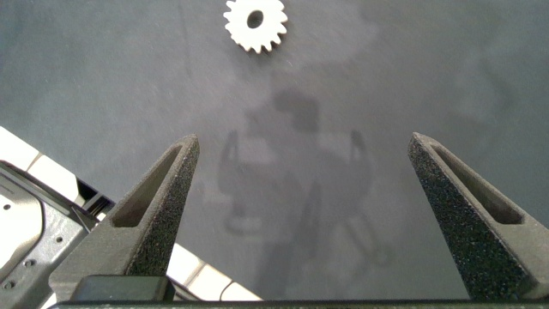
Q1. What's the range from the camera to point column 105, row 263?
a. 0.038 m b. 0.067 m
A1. b

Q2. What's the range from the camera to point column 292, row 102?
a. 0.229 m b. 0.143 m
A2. a

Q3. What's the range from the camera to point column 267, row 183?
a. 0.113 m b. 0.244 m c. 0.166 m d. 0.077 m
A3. b

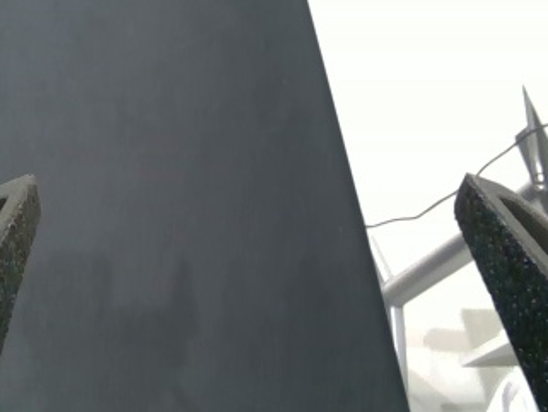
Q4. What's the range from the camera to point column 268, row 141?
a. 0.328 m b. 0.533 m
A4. b

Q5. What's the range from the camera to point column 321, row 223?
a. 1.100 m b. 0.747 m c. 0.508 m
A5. c

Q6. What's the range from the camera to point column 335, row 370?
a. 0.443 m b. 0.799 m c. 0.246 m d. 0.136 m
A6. a

